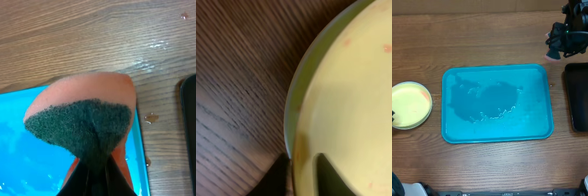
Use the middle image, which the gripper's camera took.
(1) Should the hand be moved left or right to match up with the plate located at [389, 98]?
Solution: right
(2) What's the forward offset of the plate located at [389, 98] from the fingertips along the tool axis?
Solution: about 0.055 m
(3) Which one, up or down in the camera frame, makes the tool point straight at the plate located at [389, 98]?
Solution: up
